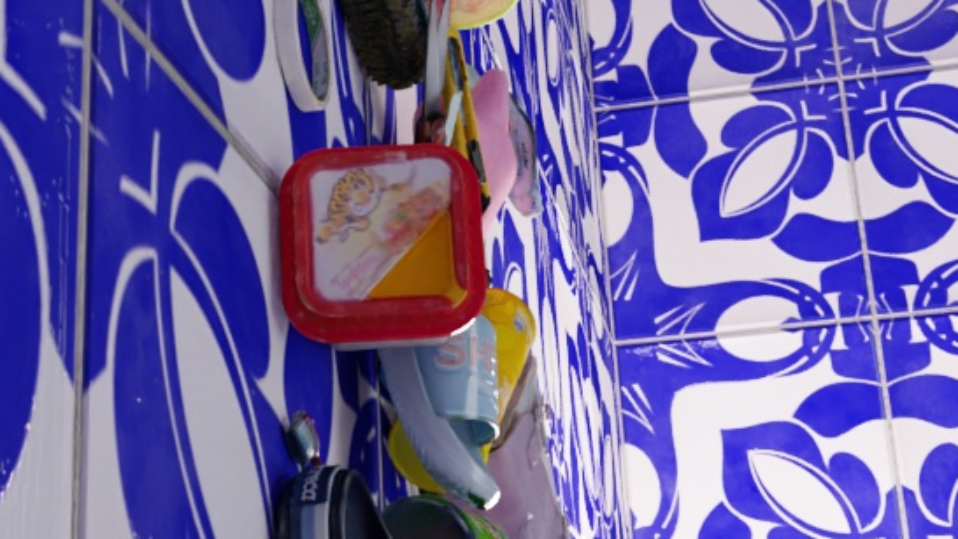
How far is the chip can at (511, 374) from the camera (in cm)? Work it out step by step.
Edges: (533, 311), (409, 483)
Real size parallel to the image plane ≈ 16.0 cm
Apparent size = √((533 − 409)² + (483 − 311)²) = 212 px
Focal length ≈ 1610 px
Distance from the camera = focal length × real size / apparent size = 1610 × 16.0 / 212 = 121.5 cm
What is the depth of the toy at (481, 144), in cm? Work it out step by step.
Edges: (427, 81), (534, 211)
Real size parallel to the image plane ≈ 13.4 cm
Apparent size = √((534 − 427)² + (211 − 81)²) = 168 px
Distance from the camera = focal length × real size / apparent size = 1610 × 13.4 / 168 = 128.4 cm
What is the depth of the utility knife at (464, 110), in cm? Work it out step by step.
Edges: (457, 28), (483, 215)
Real size parallel to the image plane ≈ 14.3 cm
Apparent size = √((483 − 457)² + (215 − 28)²) = 189 px
Distance from the camera = focal length × real size / apparent size = 1610 × 14.3 / 189 = 121.8 cm
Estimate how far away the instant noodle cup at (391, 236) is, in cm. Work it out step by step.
Edges: (278, 245), (484, 245)
Real size parallel to the image plane ≈ 12.3 cm
Apparent size = 484 − 278 = 206 px
Distance from the camera = focal length × real size / apparent size = 1610 × 12.3 / 206 = 96.1 cm
